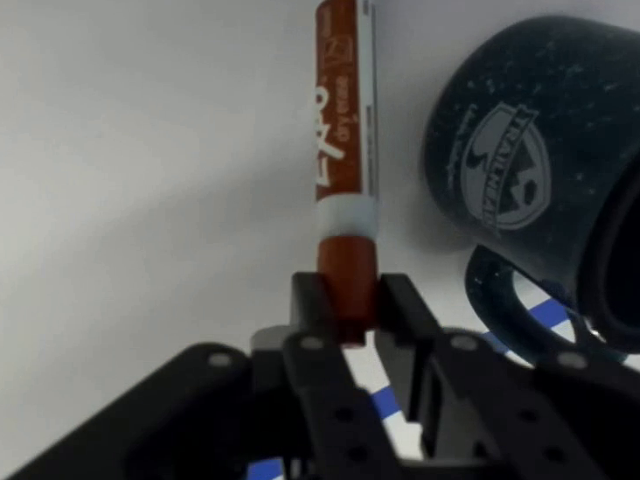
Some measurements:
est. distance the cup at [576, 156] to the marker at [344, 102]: 7.5 cm.
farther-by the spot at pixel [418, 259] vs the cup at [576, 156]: 9.9 cm.
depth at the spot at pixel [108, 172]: 21.5 cm.
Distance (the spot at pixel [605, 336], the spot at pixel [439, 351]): 11.9 cm.
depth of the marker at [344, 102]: 18.2 cm.
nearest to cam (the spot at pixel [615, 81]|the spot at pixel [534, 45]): The spot at pixel [615, 81].
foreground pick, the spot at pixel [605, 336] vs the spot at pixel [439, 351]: The spot at pixel [439, 351].
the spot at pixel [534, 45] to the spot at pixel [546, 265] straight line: 8.1 cm.
